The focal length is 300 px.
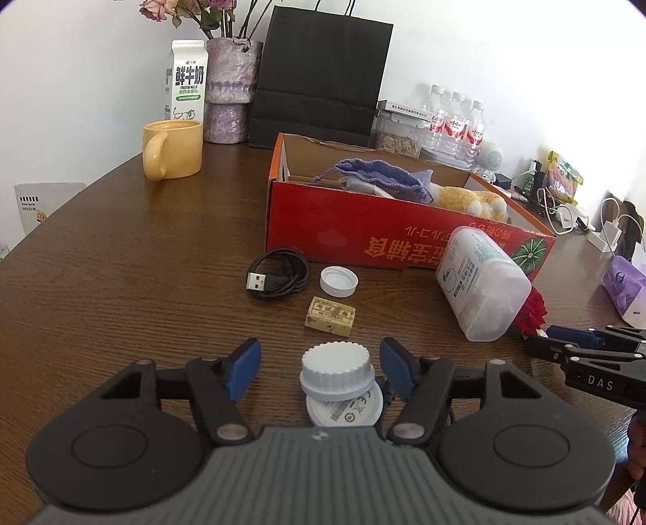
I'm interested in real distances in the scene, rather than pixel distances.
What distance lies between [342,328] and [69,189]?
101.8cm

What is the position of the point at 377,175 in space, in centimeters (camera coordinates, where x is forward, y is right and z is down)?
(27.9, 5.4, -9.1)

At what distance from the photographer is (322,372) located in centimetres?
13.6

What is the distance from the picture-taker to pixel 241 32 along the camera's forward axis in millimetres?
453

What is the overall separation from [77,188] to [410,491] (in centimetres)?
107.7

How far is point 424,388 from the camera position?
0.257ft

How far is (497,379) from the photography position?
76mm

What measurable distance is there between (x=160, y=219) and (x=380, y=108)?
1.621ft

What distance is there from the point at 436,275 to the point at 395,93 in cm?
58.1

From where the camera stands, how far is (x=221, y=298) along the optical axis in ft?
0.702

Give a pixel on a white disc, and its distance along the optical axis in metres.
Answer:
(345,408), 0.137 metres

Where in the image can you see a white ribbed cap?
[336,368]

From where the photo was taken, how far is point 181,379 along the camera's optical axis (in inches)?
3.43

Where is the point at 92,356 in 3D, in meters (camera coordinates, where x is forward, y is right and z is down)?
(0.145, -0.145, 0.055)

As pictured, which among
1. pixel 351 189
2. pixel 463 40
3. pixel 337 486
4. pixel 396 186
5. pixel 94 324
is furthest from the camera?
pixel 463 40

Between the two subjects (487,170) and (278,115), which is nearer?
(278,115)

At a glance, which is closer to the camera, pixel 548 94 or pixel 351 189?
pixel 351 189

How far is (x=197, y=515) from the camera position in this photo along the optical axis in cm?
3.4

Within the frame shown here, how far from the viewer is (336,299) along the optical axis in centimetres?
23.5
